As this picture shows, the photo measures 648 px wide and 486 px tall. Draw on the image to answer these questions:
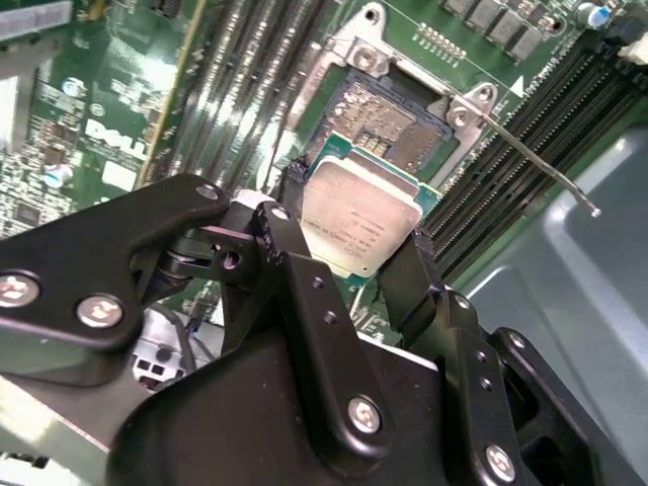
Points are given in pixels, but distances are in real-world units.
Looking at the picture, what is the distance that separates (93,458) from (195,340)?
18.1 centimetres

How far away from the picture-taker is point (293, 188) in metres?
0.133

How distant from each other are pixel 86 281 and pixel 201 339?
0.625 feet

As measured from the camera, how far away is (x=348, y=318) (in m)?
0.083

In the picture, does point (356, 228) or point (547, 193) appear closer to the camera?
point (356, 228)

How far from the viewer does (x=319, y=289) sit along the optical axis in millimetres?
86

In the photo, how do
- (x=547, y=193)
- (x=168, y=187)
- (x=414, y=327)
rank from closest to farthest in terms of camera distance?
1. (x=168, y=187)
2. (x=414, y=327)
3. (x=547, y=193)

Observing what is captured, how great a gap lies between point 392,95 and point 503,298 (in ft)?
0.368

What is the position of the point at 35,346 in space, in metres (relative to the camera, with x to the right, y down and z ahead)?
(-0.040, 0.015, 0.055)

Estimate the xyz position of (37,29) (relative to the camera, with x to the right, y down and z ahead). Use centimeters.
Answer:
(-8.2, -6.1, 11.4)

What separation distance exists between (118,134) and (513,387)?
0.180 metres

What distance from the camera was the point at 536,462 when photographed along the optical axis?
0.302ft

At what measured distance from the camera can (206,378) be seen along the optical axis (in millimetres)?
63

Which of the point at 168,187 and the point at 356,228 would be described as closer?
the point at 168,187

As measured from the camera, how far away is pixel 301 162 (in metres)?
0.143

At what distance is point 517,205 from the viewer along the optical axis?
0.629 ft

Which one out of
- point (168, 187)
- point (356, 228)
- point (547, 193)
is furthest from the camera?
point (547, 193)

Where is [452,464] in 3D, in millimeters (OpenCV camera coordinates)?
(23, 39, 69)

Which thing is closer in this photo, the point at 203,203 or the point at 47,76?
the point at 203,203

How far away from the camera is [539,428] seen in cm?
9.4

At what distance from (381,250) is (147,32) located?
0.123m

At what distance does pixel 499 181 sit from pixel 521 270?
0.150 feet

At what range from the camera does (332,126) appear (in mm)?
170
